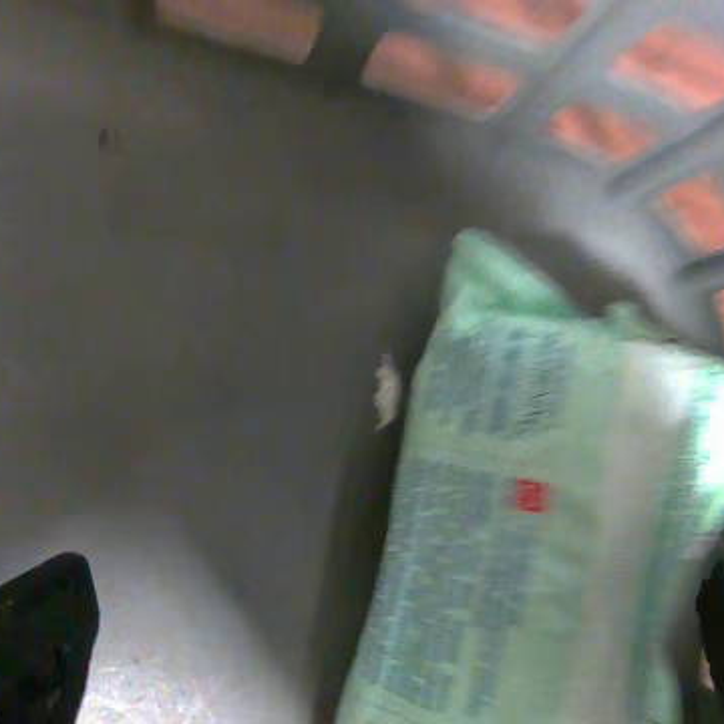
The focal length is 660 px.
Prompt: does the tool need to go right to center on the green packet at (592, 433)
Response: yes

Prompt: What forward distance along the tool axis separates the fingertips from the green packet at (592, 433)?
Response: About 2.4 cm, forward only.

